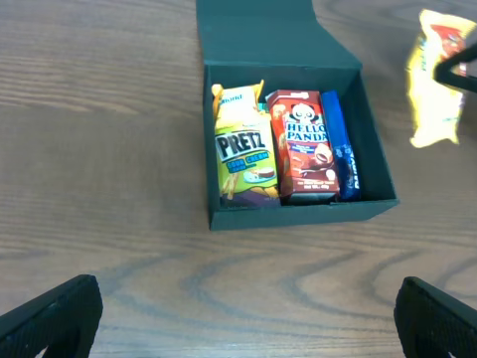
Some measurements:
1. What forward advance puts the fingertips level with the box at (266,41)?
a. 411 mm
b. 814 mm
a.
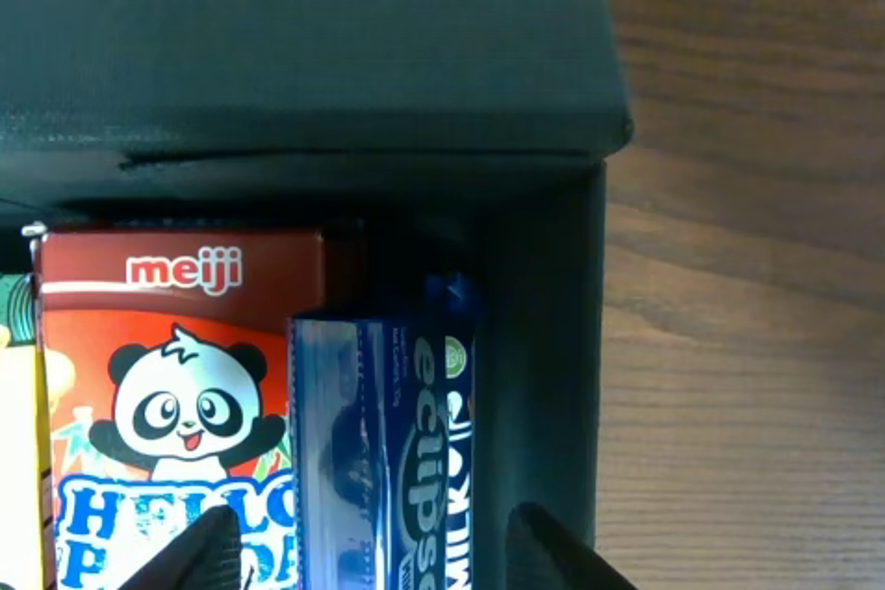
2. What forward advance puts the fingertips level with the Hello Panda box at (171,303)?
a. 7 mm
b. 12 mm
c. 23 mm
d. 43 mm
d.
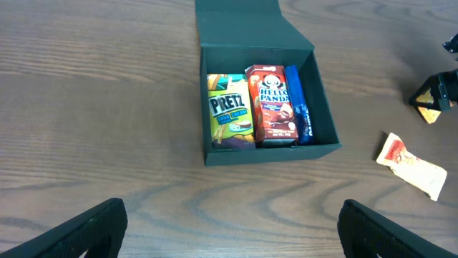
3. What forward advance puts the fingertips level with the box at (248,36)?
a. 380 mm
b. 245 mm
a.
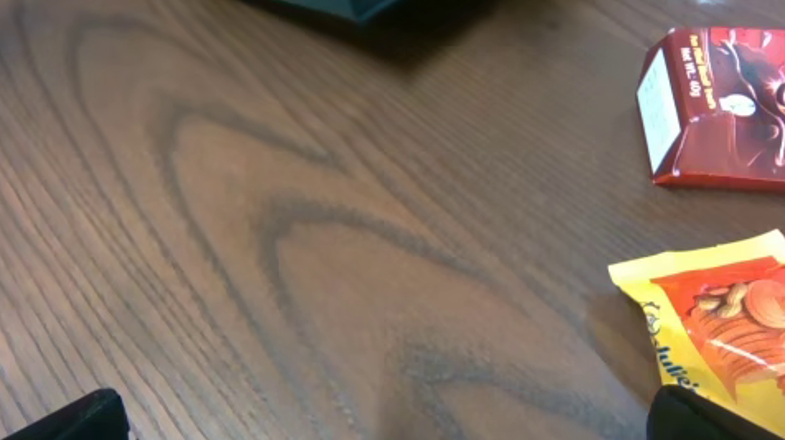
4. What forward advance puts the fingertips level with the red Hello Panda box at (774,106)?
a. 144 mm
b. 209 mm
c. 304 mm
a.
